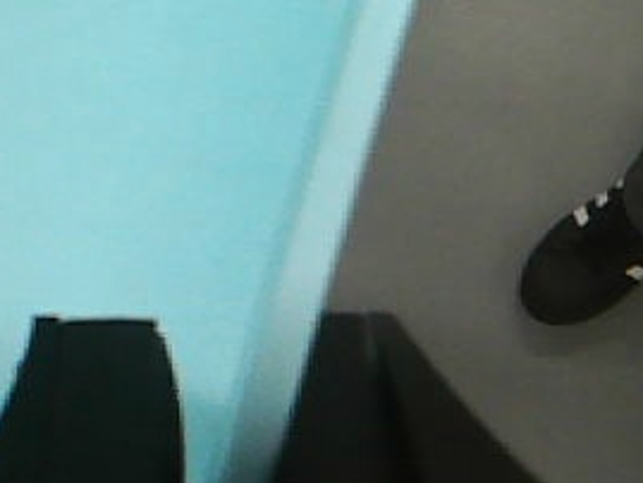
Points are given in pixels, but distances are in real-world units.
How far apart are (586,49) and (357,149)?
4.325ft

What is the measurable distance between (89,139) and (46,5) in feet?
0.085

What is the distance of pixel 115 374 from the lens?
103 millimetres

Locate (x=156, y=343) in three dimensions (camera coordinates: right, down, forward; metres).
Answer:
(-0.015, 0.009, 0.108)

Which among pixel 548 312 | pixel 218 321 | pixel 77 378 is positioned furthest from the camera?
pixel 548 312

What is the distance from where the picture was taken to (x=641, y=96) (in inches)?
53.80

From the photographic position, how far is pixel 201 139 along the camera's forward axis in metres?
0.203

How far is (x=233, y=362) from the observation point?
197 millimetres

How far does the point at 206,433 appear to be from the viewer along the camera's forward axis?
0.196m

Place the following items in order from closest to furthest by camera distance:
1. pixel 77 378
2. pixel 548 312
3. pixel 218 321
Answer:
pixel 77 378 < pixel 218 321 < pixel 548 312

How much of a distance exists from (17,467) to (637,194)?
1.151 m

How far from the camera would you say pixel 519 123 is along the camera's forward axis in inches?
53.69

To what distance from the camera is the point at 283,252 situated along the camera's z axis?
4.46 inches

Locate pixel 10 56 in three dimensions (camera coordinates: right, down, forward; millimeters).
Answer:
(-55, -33, 204)

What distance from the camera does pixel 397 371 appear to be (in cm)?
10.6

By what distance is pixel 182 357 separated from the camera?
0.648 feet

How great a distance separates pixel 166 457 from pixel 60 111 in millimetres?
120

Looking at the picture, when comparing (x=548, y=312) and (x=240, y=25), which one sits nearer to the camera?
(x=240, y=25)

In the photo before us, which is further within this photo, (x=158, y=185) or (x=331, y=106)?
(x=158, y=185)

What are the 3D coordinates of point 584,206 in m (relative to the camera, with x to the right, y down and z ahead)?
(0.281, -0.040, 1.306)

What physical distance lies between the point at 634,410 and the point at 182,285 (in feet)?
3.812

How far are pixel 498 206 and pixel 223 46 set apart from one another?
115.4cm

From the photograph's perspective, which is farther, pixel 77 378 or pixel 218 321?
pixel 218 321
